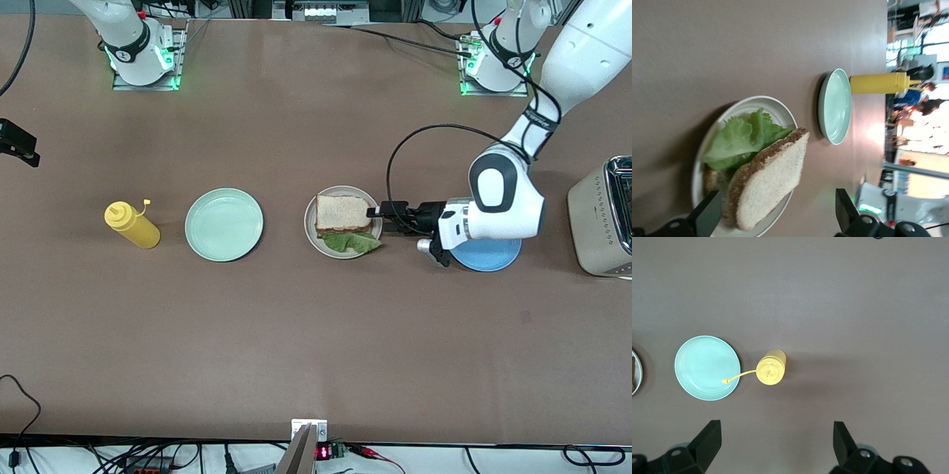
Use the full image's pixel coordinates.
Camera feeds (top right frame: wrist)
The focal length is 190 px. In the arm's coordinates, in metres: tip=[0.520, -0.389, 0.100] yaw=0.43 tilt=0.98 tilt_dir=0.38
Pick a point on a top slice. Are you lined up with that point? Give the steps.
Top slice: at (768, 187)
Going straight down, the gripper lands at: (716, 171)
Error right in the picture ≈ 0.048 m
Error up in the picture ≈ -0.030 m
Picture right, in the arm's axes = (cos(yaw), sin(yaw)) = (cos(0.43), sin(0.43)) = (0.909, 0.417)
Picture up, in the arm's axes = (-sin(yaw), cos(yaw)) = (-0.417, 0.909)
Move = error right × picture right + error up × picture up = 0.048 × (0.909, 0.417) + (-0.030) × (-0.417, 0.909) = (0.056, -0.007) m
New position = tip + move = (0.520, -0.389) + (0.056, -0.007) = (0.576, -0.396) m
Length of the move = √(0.056² + (-0.007)²) = 0.056 m
Lined up (within 0.02 m)? 0.056 ≥ 0.02, so no
